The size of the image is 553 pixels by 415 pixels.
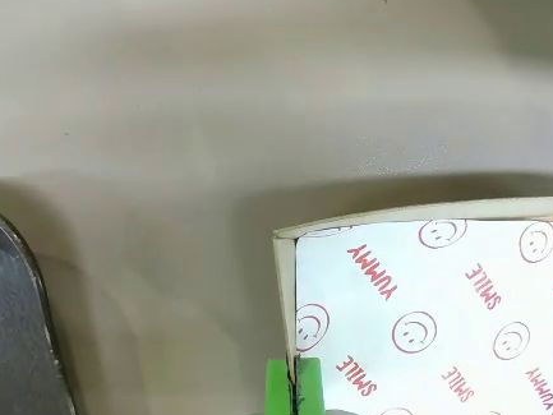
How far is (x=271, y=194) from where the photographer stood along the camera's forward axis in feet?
0.53

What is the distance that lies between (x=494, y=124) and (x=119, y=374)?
176 millimetres

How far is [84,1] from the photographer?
0.15 m

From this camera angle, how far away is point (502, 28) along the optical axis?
15.4 cm

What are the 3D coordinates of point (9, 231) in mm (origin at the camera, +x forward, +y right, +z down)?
(131, -86, 6)

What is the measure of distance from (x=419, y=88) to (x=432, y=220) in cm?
4.8

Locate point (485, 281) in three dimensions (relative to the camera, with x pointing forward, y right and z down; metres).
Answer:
(0.161, 0.079, 0.027)

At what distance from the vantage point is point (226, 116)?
157 mm

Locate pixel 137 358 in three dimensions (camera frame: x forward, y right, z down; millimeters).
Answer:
(170, -55, 58)

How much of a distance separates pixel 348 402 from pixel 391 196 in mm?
83

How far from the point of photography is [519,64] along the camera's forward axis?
15.6 centimetres

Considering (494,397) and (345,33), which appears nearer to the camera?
(345,33)

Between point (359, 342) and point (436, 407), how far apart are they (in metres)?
0.05

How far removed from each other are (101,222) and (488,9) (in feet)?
0.54

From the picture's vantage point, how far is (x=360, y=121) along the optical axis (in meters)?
0.16

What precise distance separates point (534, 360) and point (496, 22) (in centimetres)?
14.1

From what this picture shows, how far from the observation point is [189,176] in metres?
0.16

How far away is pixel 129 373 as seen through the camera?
0.17 meters

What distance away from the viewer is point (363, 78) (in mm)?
156
